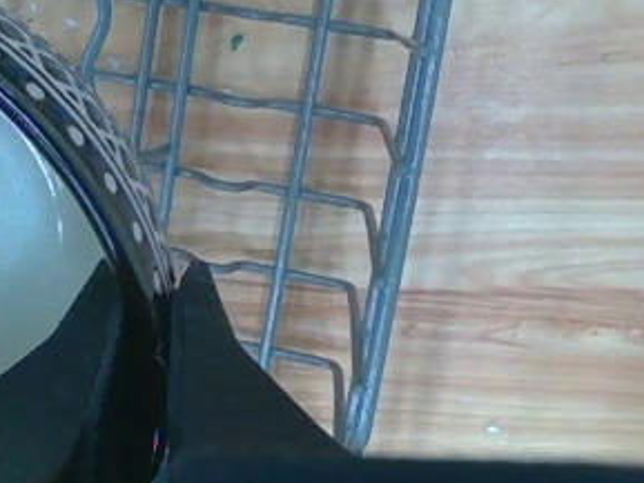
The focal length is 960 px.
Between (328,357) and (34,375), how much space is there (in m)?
0.26

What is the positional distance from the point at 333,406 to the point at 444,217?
0.08m

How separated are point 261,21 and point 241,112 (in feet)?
0.11

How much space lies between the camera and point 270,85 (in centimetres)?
33.0

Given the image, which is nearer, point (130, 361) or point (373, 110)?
point (130, 361)

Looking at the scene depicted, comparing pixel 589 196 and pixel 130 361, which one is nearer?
pixel 130 361

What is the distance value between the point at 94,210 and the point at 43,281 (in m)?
0.06

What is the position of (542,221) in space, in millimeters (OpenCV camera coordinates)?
(74, -8, 342)

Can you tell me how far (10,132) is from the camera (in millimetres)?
159

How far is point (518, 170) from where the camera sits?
0.34m

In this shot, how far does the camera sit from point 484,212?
341mm

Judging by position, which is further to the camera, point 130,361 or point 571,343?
point 571,343

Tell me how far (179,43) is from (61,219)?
176 mm

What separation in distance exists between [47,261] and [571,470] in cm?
14.4

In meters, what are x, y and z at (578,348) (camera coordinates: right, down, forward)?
(0.088, 0.036, 0.354)

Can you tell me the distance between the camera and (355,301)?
34.7cm

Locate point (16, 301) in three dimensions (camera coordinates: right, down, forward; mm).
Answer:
(-56, 11, 171)

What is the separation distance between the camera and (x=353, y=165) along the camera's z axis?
13.26 inches

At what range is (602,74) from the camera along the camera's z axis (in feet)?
1.08

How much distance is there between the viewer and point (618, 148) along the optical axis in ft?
1.10

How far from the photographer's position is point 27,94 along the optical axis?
110 mm
